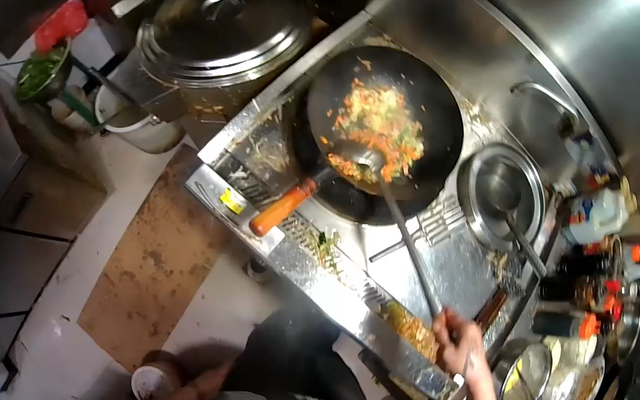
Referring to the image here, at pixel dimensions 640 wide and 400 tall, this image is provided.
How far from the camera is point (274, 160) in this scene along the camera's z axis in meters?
0.72

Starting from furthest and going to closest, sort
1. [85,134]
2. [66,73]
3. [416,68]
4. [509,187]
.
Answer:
[85,134], [66,73], [509,187], [416,68]

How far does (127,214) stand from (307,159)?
1327 millimetres

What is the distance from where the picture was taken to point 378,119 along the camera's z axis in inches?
28.77

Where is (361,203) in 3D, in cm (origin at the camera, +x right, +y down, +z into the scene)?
(8.8, 0.7, 64.3)

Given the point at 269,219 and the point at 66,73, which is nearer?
the point at 269,219

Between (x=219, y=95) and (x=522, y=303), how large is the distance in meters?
1.04

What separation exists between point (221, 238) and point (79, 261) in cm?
91.6

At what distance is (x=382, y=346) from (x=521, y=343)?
39.0 centimetres

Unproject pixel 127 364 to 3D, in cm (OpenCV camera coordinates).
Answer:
(-107.2, 94.6, 127.6)

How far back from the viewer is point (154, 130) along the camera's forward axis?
55.01 inches

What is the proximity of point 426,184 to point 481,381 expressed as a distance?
45.0cm

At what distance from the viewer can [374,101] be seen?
714mm

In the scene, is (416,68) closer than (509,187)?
Yes

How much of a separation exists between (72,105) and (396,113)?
1648 millimetres

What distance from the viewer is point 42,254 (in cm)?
104.9

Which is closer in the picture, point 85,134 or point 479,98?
point 479,98

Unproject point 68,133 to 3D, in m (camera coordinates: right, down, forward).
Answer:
(-1.503, -0.430, 1.335)

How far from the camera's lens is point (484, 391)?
31.7 cm

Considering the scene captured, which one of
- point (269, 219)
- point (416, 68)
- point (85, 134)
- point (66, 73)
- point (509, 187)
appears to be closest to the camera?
point (269, 219)

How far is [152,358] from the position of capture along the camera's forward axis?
1285 mm

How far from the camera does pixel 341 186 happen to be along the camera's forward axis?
2.060ft

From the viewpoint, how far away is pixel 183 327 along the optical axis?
133.6 cm
